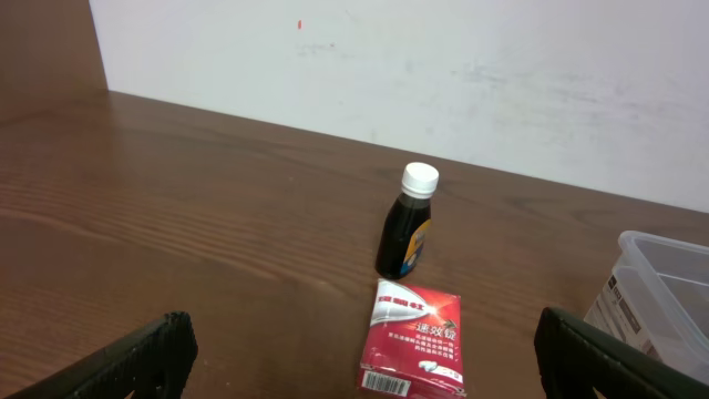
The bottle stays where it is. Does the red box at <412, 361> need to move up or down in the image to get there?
Up.
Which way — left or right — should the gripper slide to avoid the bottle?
Left.
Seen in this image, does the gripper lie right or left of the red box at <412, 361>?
Left.
